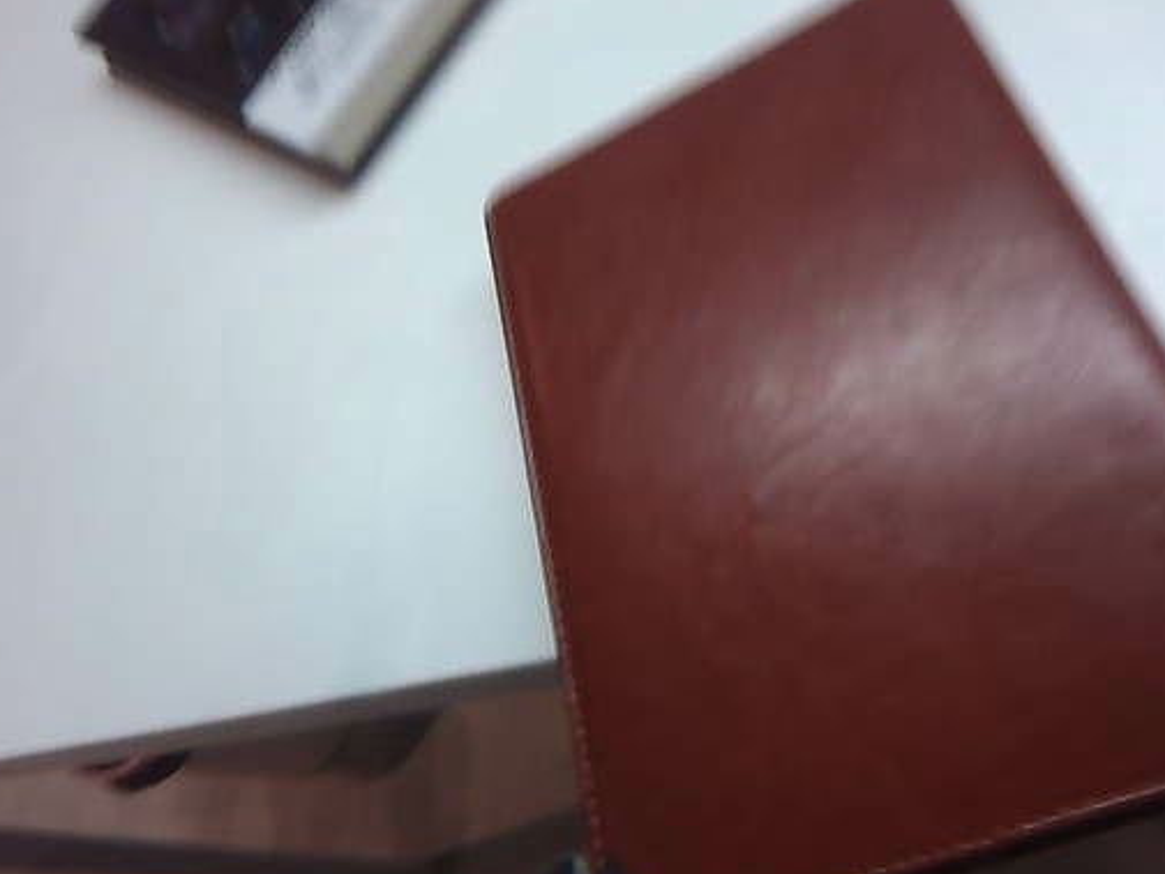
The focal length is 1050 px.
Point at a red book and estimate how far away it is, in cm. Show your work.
Location: (896, 480)
Edges: (566, 669), (1157, 340)
Size in pixels = sqrt((1157 - 566)**2 + (669 - 340)**2) = 676 px
Real size ~ 14.4 cm
Depth = focal length * real size / size in pixels = 1050 * 14.4 / 676 = 22.4 cm
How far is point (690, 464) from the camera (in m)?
0.25
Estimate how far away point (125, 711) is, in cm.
34.0
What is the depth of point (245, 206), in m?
0.43
